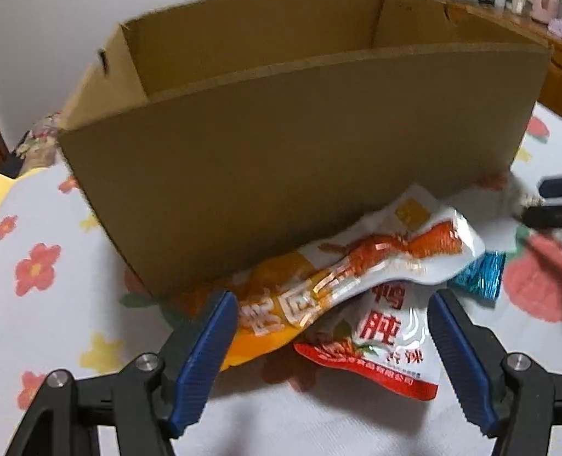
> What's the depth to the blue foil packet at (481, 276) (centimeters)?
17.4 cm.
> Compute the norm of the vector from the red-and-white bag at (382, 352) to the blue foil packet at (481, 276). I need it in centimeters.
Approximately 8.0 cm.
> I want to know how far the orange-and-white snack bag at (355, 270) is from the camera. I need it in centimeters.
About 16.8 cm.
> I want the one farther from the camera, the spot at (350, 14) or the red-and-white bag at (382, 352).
The spot at (350, 14), it's more distant.
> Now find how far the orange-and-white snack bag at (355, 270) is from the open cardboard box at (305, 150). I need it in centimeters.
roughly 6.5 cm
